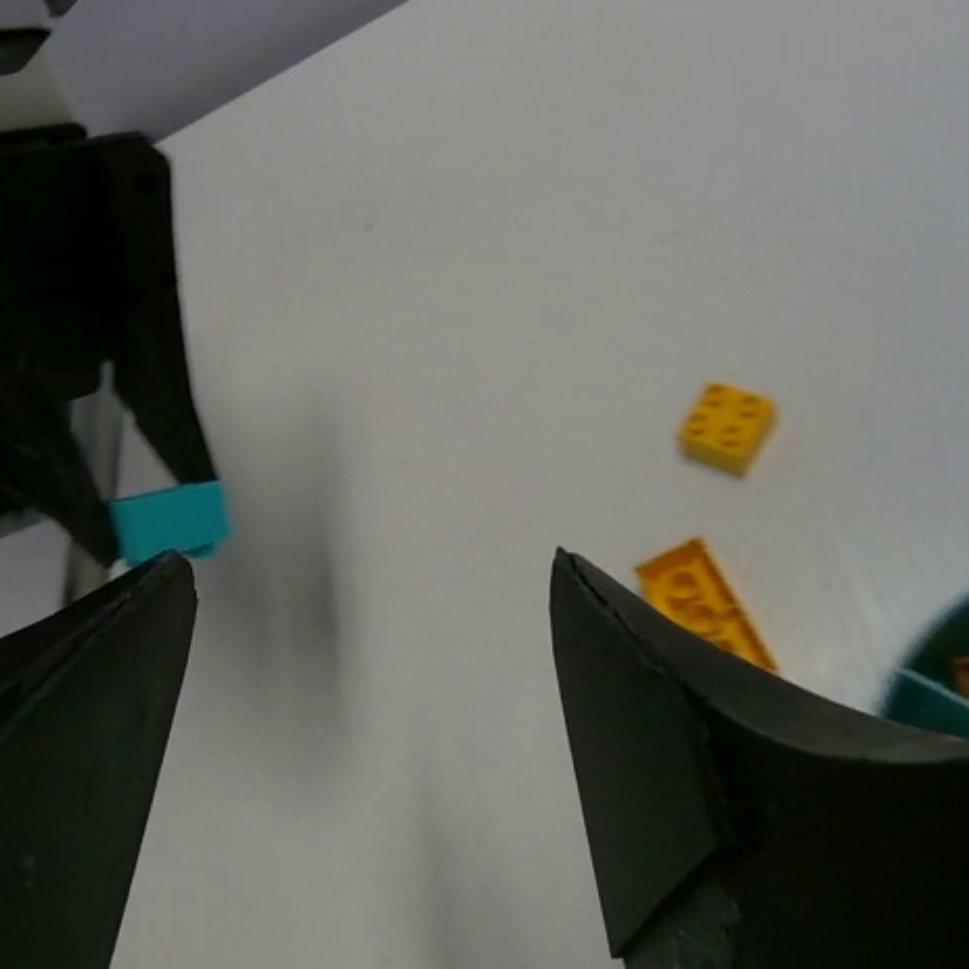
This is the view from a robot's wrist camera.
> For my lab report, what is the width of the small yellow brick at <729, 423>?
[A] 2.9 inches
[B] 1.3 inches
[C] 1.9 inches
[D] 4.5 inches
B
